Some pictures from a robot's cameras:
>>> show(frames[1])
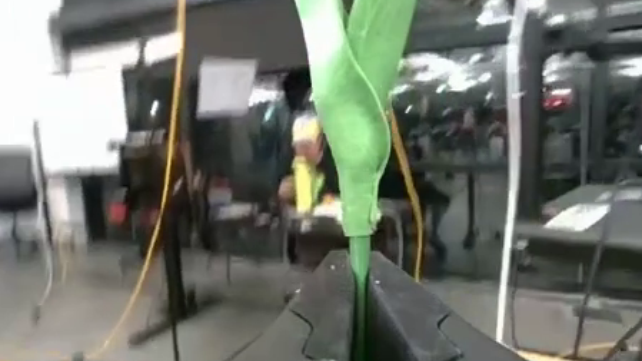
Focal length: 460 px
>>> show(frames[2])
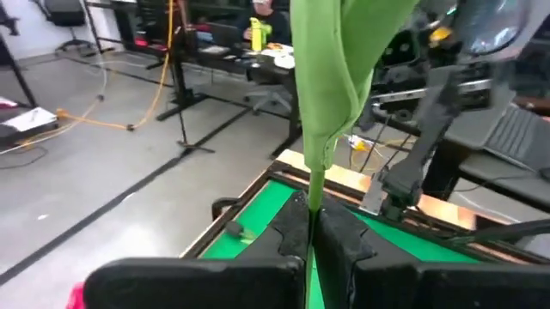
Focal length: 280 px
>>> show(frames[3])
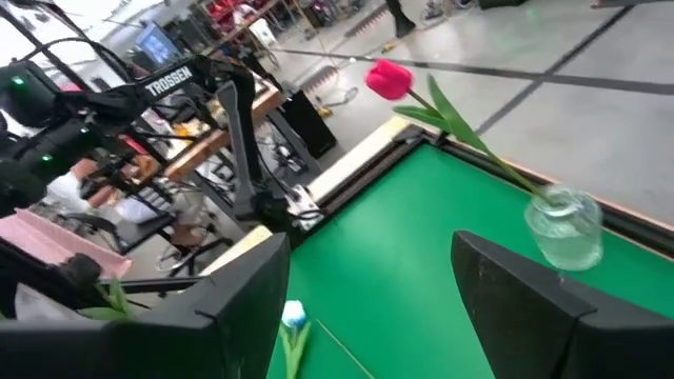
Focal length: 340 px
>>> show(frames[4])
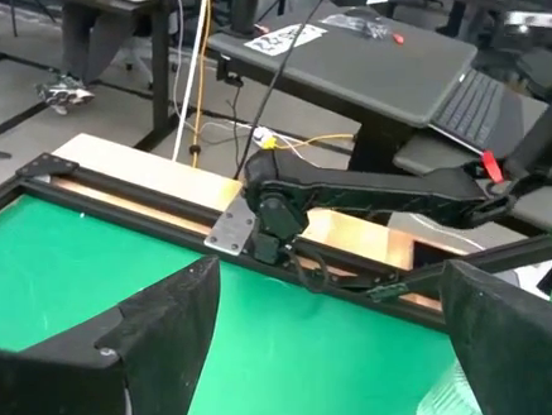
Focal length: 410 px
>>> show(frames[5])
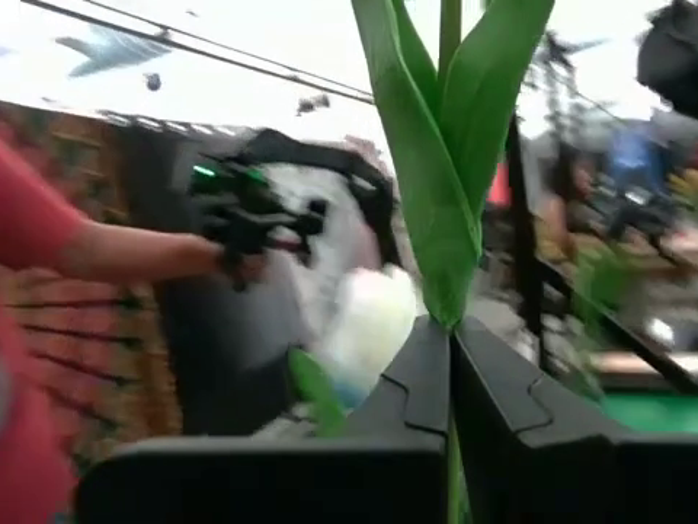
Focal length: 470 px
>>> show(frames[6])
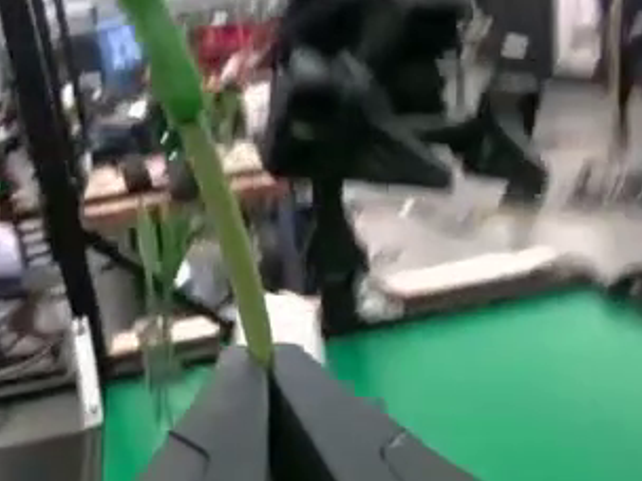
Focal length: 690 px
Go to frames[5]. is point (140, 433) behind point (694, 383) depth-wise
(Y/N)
Y
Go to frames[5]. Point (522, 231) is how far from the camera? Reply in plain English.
Point (522, 231) sits about 82 cm away.
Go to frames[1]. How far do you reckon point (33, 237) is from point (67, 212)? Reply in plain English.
roughly 43 cm
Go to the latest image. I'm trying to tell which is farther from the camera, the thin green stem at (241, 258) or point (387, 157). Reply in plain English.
Farther: point (387, 157)
